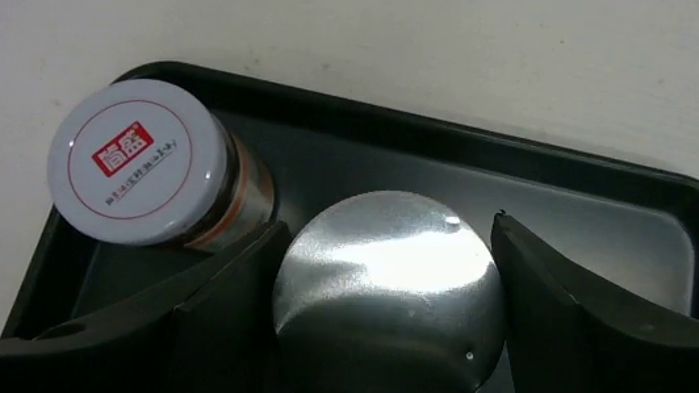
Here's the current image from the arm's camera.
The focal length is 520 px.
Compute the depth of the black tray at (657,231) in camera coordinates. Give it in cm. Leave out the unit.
27.6
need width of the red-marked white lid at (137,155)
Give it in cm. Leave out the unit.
6.3
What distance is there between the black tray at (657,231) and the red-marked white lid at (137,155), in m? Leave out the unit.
0.252
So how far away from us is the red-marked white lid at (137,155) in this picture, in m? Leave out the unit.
0.184
